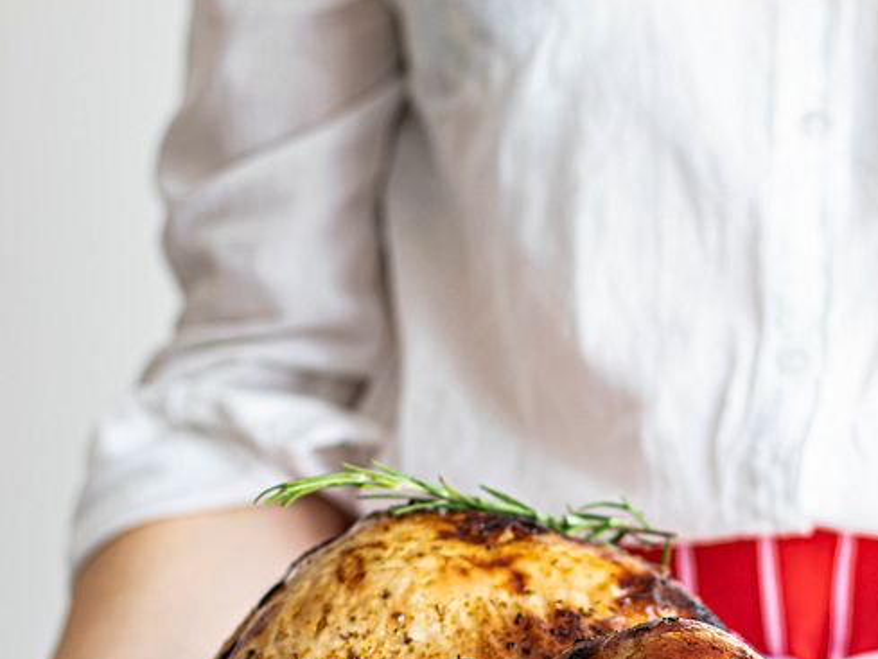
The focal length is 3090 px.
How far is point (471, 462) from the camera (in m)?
1.223
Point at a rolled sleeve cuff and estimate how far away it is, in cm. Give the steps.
Location: (207, 460)
Opposite edges: (81, 492), (368, 421)
Size in pixels = √((368 − 81)² + (492 − 421)²) = 296 px
True size ≈ 12.0 cm
Distance = focal length × true size ÷ size in pixels = 3090 × 12.0 ÷ 296 = 125.3 cm
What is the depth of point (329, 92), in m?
1.289
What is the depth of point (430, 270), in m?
1.267
